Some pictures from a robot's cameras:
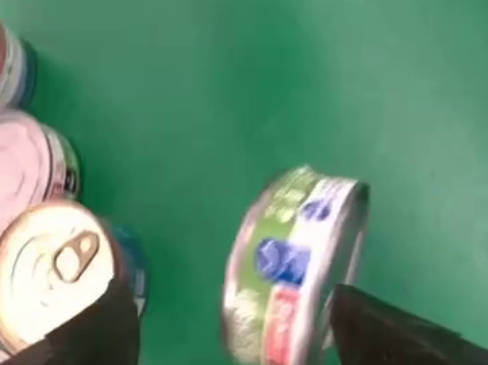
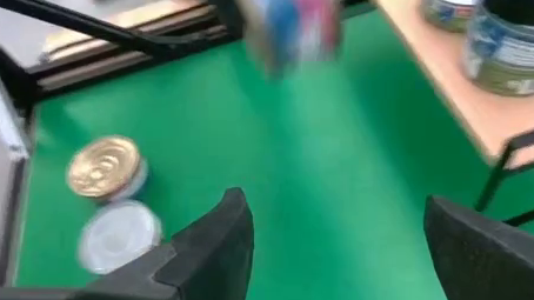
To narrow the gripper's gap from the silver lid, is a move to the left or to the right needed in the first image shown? left
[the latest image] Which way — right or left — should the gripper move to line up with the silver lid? left
